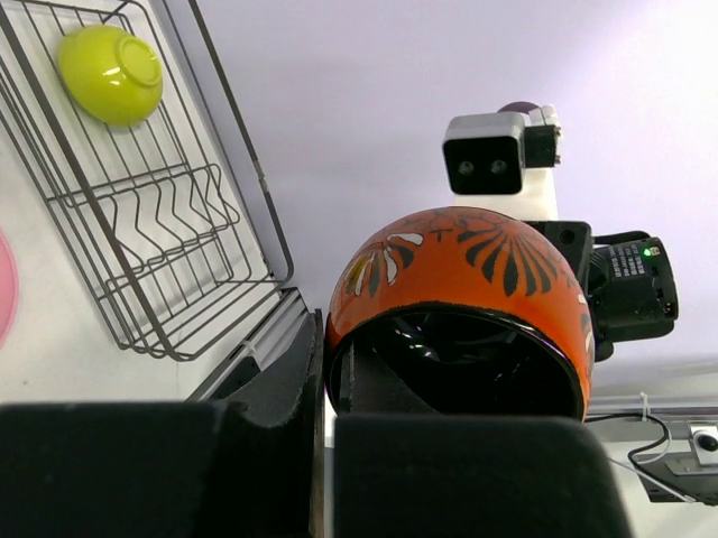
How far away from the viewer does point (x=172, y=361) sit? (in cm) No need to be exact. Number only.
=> 56
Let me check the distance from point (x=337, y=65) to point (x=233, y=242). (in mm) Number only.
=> 309
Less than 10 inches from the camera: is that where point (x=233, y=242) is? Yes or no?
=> no
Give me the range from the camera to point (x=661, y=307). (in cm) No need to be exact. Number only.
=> 27
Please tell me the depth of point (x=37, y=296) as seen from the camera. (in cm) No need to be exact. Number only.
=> 42
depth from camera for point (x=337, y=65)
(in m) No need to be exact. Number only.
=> 0.62
